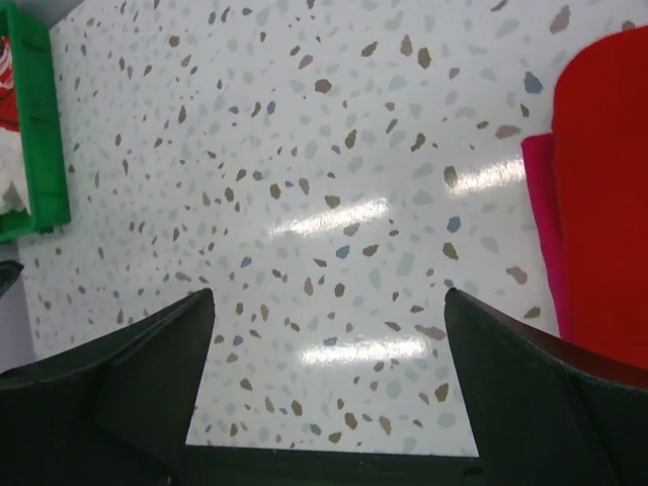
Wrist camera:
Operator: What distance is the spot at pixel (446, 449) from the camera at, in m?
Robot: 0.392 m.
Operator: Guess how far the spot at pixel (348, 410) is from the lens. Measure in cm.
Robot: About 44.1 cm.
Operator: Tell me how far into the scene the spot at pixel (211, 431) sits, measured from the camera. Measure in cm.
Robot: The depth is 54.0 cm.
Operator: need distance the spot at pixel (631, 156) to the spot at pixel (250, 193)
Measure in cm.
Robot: Somewhere around 37.8 cm.
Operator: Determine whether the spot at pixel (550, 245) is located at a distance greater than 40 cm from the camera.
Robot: no
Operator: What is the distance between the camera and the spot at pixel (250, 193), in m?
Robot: Roughly 0.488 m.
